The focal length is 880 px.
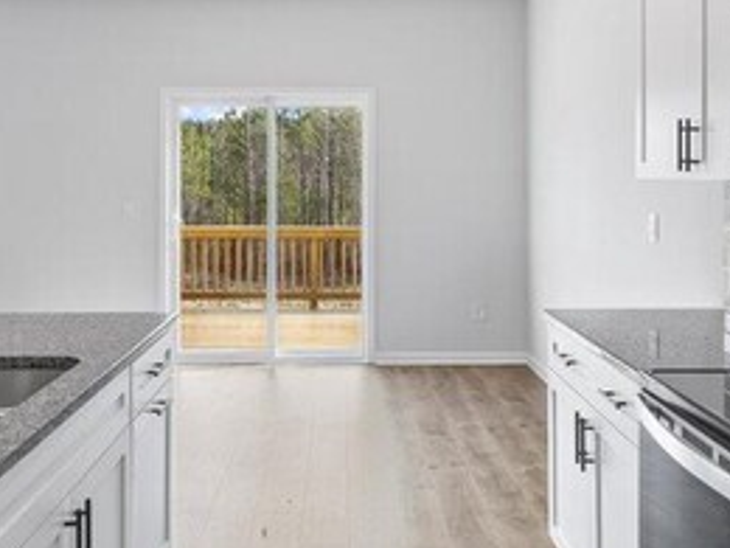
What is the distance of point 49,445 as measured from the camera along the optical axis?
158cm

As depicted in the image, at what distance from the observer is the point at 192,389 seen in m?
5.42

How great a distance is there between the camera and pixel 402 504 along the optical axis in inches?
140

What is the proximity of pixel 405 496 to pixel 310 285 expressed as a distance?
270 centimetres

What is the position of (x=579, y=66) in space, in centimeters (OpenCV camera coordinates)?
(116, -114, 470)

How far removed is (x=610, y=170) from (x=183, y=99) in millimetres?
3021

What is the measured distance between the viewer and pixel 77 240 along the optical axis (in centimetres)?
592

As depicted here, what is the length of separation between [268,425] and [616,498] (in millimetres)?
2693

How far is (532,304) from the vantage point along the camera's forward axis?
237 inches

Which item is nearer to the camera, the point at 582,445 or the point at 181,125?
the point at 582,445

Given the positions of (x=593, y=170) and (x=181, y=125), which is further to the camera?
(x=181, y=125)

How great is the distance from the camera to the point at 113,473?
205 cm

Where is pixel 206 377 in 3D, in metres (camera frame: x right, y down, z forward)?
(-1.03, 0.65, 5.70)

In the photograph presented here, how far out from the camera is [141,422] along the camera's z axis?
230cm

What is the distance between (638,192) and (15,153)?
4.15 metres

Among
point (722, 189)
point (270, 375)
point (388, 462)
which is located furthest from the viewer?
point (270, 375)

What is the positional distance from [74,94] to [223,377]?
217 centimetres

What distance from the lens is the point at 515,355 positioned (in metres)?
6.16

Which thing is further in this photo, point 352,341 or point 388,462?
point 352,341

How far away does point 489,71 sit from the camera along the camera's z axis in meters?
5.97

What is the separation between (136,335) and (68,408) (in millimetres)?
734

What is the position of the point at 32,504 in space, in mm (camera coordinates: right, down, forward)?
(-556, 379, 1488)

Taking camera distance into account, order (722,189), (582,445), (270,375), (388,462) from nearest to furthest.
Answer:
1. (582,445)
2. (722,189)
3. (388,462)
4. (270,375)
